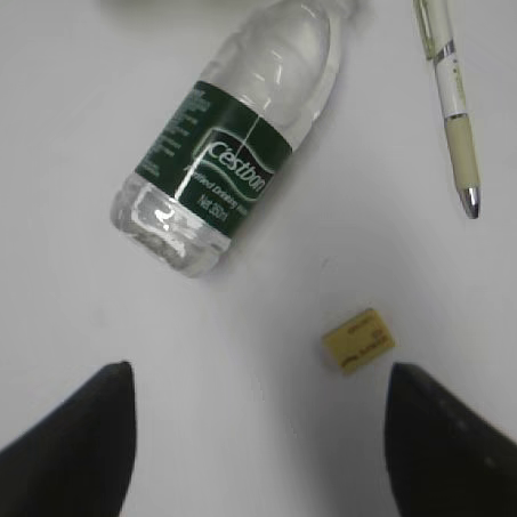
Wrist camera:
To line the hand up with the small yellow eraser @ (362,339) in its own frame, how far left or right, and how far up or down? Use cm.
Go 5.6cm to the right and 7.0cm down.
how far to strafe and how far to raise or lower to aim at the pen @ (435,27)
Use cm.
Shift 9.6cm to the right and 8.0cm up.
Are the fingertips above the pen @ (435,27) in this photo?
No.
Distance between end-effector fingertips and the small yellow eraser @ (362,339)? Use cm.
18.1cm, roughly.
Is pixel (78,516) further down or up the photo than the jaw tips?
Pixel (78,516) is further down in the photo.
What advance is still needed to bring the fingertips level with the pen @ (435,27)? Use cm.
The pen @ (435,27) is 22.6cm ahead.
